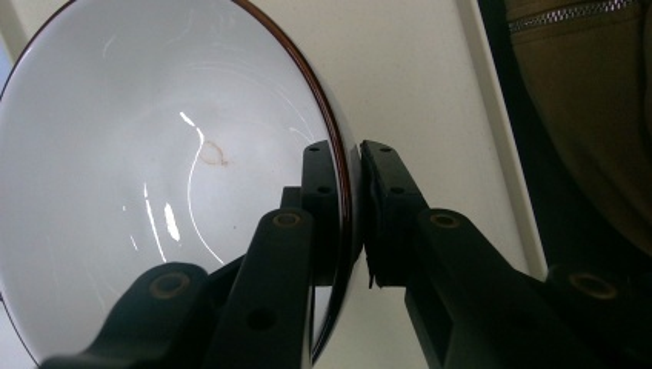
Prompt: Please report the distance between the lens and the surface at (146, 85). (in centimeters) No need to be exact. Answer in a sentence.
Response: It's about 13 cm away.

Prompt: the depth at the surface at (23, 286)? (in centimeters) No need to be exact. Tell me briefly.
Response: Roughly 14 cm.

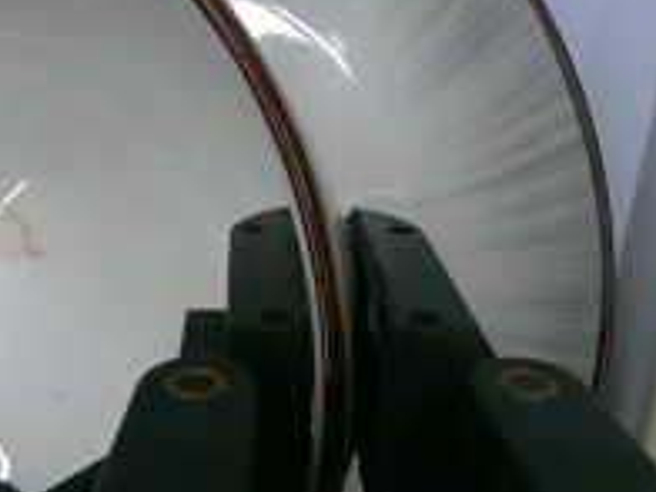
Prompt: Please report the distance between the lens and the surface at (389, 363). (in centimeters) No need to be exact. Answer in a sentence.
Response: It's about 8 cm away.

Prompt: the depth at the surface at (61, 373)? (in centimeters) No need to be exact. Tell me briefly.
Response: Roughly 15 cm.

